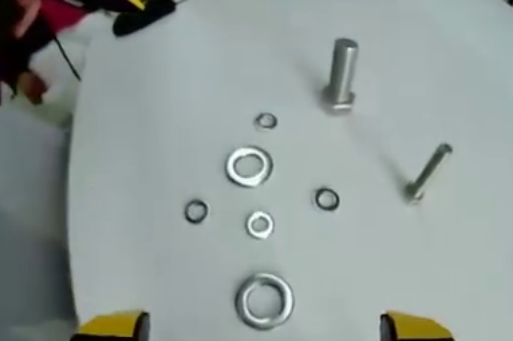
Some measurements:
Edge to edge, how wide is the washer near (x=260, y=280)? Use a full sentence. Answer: The real-world width of the washer near (x=260, y=280) is close to 3.4 centimetres.
